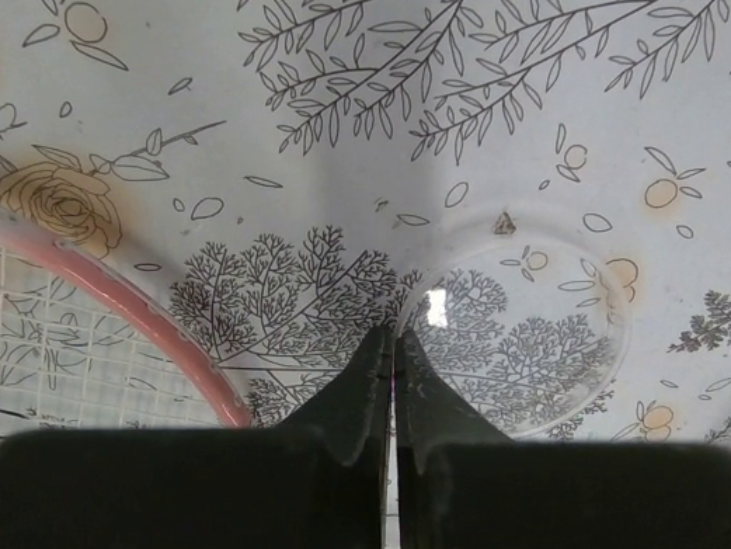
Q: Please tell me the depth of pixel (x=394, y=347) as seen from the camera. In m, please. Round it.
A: 0.15 m
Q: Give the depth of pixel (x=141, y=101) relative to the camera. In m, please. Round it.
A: 0.12 m
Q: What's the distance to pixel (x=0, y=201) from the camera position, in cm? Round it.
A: 13 cm
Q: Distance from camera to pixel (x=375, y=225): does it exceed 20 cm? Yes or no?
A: No
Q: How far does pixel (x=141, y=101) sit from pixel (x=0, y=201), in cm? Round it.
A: 4 cm
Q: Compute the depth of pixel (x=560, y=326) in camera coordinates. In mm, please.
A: 153 mm
